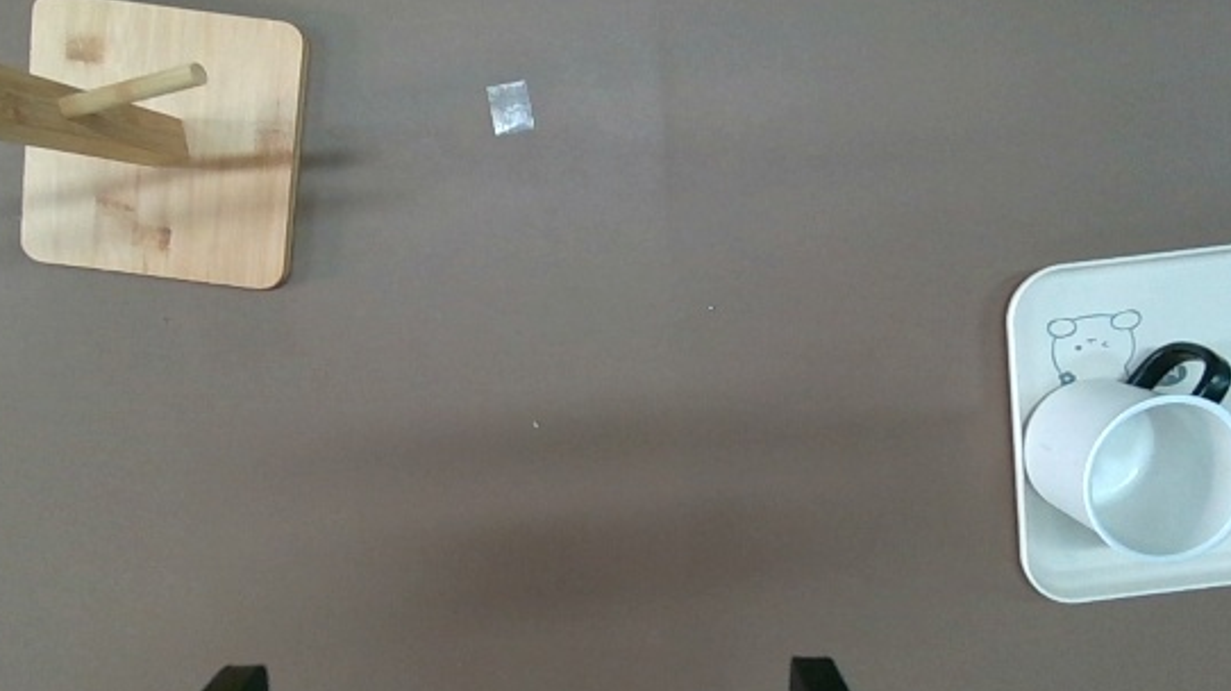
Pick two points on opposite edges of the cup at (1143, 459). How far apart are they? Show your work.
Physical size ≈ 10.5 cm
Opposite edges: (1113, 381), (1183, 558)
Size in the image = sqrt((1183 - 1113)^2 + (558 - 381)^2) = 190 px
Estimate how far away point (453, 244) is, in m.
0.54
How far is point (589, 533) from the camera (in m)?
0.56
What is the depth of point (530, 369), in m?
0.55
